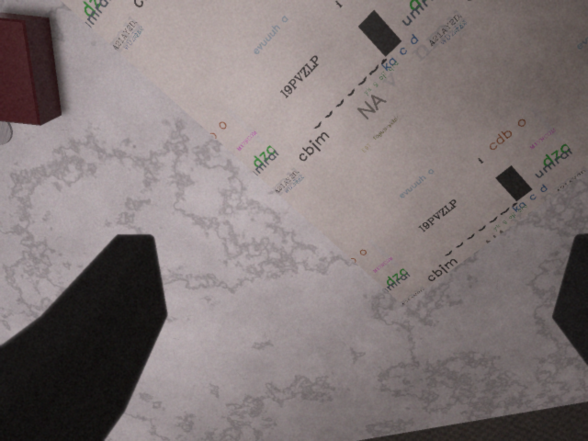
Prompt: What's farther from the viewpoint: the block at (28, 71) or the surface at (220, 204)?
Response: surface at (220, 204)

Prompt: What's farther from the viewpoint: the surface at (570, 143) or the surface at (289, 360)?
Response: surface at (289, 360)

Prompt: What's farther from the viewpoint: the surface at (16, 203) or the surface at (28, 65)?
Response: surface at (16, 203)

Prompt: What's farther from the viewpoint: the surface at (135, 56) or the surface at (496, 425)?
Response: surface at (496, 425)

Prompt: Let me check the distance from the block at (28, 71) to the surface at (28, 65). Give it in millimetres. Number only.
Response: 3

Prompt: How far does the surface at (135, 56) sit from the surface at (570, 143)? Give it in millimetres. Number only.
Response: 268

